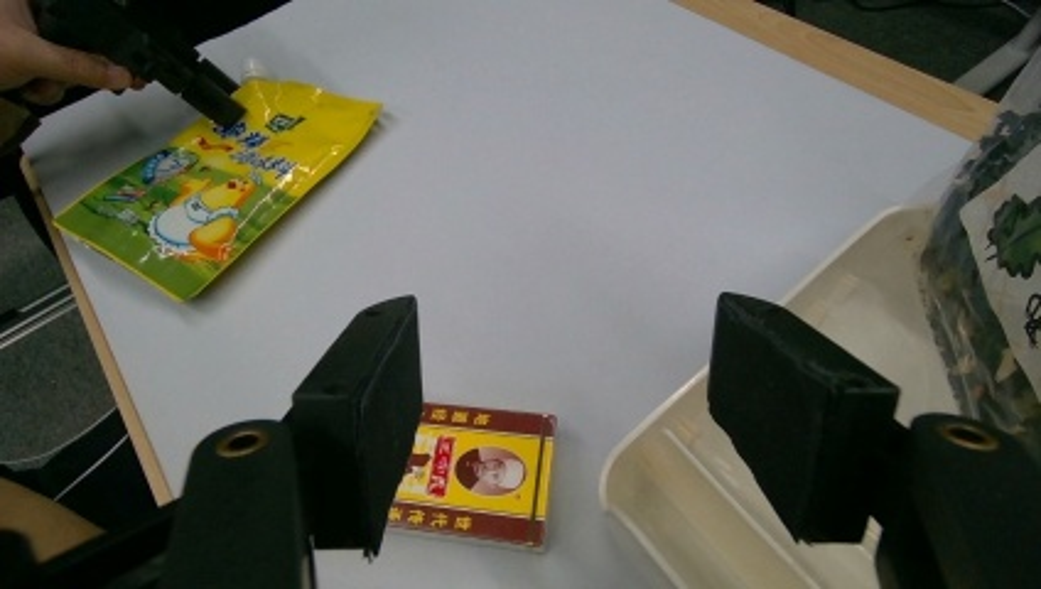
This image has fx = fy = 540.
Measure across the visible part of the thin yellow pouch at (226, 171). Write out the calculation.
Actual span ≈ 19.6 cm
Edges: (119, 261), (323, 91)
Apparent span = √((323 − 119)² + (261 − 91)²) = 266 px
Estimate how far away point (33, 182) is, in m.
0.421
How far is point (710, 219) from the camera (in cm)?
33.6
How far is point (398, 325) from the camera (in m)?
0.087
